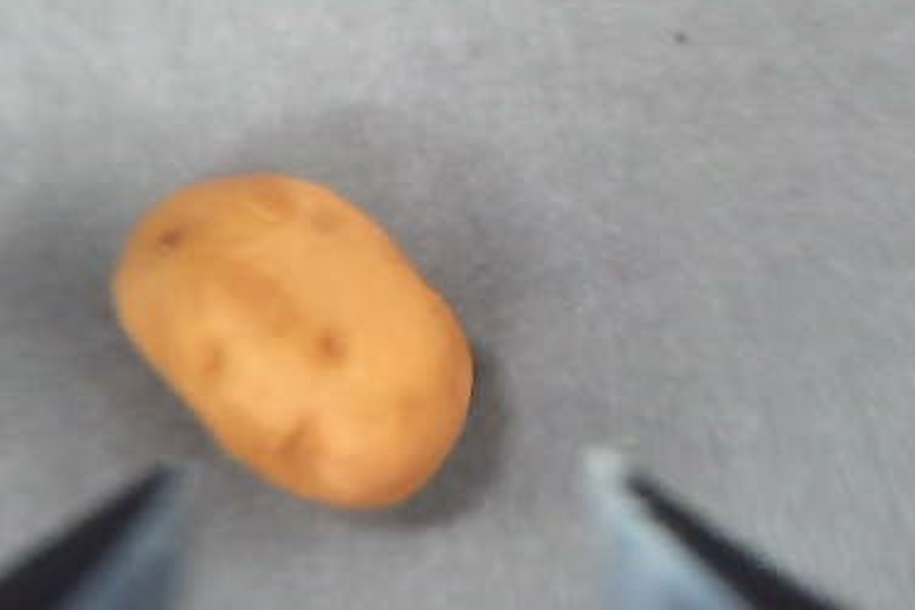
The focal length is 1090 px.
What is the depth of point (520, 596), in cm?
26.1
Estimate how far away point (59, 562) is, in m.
0.100
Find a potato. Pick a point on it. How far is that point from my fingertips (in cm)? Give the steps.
Where the fingertips would meet: at (406, 487), depth ≈ 13.4 cm
Potato: at (297, 339), depth ≈ 22.7 cm
Forward = object depth − fingertip depth = 22.7 − 13.4 = 9.3 cm
Right of the fingertips ≈ -2.3 cm
Down from the fingertips ≈ -1.3 cm
Distance = √(forward² + right² + down²) = √(9.3² + (-2.3)² + (-1.3)²) = 9.7 cm
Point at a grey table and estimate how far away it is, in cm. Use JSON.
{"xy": [777, 61], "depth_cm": 31.9}
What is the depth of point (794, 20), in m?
0.324
